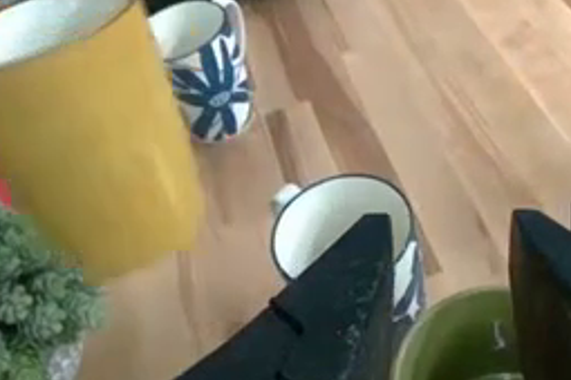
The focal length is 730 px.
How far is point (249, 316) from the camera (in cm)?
52.2
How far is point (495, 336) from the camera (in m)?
0.371
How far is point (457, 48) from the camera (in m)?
0.697
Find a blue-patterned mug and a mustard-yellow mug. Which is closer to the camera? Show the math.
Blue-patterned mug: at (198, 27), depth ≈ 62.6 cm
Mustard-yellow mug: at (52, 83), depth ≈ 28.6 cm
Compare the depths: 28.6 < 62.6
Closer: mustard-yellow mug
